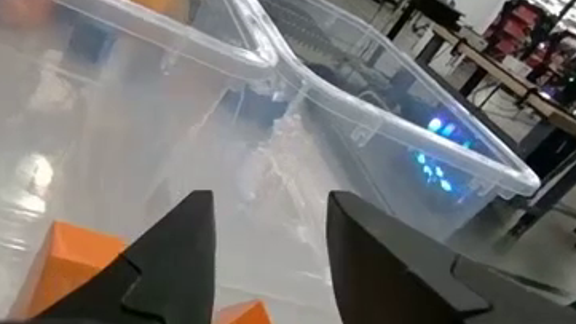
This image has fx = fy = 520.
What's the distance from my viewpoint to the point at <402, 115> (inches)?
17.7 in.
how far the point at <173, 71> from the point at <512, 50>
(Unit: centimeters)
346.8 cm.
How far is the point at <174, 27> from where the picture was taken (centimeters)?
20.1 cm.
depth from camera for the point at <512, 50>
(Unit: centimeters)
331.8 cm.
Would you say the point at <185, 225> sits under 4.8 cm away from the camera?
No.
